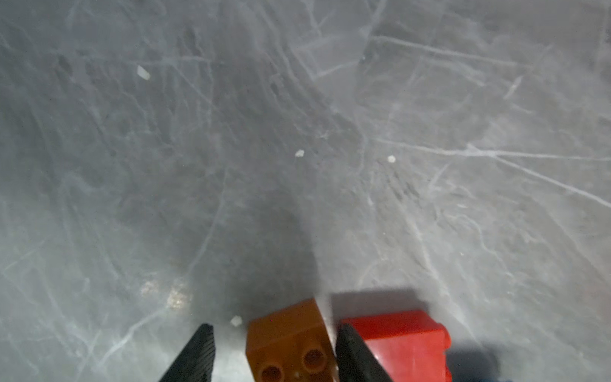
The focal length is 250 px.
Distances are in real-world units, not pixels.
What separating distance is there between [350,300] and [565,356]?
10.7 centimetres

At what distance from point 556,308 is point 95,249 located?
208mm

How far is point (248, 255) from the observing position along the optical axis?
0.350ft

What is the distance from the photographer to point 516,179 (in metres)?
0.12

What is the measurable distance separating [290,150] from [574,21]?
0.435ft

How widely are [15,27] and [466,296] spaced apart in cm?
21.6

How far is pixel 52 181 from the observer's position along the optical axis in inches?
3.63

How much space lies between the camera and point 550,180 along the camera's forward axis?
126 mm

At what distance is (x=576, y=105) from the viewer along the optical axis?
0.412 ft

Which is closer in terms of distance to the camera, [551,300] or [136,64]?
[136,64]

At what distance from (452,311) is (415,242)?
1.40 inches

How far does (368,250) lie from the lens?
4.52 inches

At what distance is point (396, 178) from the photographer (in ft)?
0.38

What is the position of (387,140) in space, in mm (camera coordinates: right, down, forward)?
(34, -20, 113)

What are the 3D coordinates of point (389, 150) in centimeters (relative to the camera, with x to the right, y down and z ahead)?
(3.5, -1.6, 11.4)

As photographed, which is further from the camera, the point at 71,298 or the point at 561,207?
the point at 561,207

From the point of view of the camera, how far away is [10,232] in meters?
0.09

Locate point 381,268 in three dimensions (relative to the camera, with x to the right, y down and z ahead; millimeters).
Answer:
(33, 32, 116)

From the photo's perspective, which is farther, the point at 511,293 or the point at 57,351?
the point at 511,293

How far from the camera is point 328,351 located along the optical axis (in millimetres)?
92

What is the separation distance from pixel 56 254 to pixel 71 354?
41 mm
